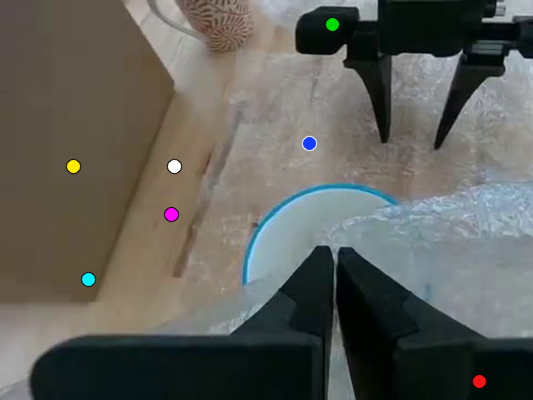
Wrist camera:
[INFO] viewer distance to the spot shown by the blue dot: 0.34 m
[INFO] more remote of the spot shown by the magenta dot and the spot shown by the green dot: The spot shown by the magenta dot
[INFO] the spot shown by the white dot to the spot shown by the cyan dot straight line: 0.13 m
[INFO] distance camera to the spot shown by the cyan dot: 0.31 m
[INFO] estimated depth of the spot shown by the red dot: 0.03 m
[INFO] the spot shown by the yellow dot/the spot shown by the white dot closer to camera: The spot shown by the yellow dot
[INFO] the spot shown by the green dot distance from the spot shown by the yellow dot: 0.22 m
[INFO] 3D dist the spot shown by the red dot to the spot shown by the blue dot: 0.31 m
